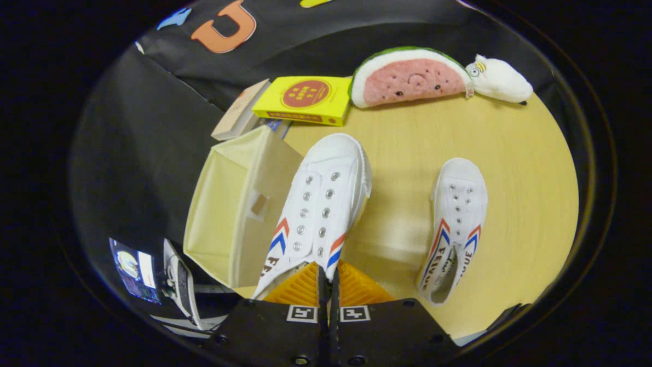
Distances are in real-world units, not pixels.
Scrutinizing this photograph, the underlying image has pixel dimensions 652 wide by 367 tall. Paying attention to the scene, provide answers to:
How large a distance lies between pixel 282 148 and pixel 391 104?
0.285 m

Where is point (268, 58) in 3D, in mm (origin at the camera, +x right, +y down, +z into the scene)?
(-226, -541, 474)

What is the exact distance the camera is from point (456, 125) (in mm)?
265

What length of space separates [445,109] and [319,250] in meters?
0.400

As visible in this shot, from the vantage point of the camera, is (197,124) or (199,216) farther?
(197,124)

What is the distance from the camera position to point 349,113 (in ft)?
1.298

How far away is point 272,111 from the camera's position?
1.282 feet

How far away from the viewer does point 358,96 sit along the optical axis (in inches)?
13.23

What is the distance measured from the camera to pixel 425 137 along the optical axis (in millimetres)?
287

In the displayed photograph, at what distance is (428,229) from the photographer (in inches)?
8.68

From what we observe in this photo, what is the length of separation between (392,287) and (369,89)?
41.2cm

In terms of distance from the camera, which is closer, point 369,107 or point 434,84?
point 434,84

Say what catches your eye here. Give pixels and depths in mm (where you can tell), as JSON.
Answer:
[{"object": "cream fabric box", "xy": [235, 212]}, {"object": "white soft toy", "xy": [501, 80]}, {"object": "table", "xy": [519, 212]}, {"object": "white shoe", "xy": [319, 212], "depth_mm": 139}, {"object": "watermelon cushion", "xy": [410, 79], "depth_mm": 249}, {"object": "yellow carton", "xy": [306, 99], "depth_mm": 379}]

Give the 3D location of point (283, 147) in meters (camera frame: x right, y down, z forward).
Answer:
(-0.065, -0.063, 0.256)

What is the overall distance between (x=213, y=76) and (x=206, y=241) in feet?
2.633

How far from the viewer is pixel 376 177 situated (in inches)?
11.67

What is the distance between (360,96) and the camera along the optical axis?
1.095 ft

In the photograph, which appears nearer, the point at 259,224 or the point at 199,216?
the point at 259,224
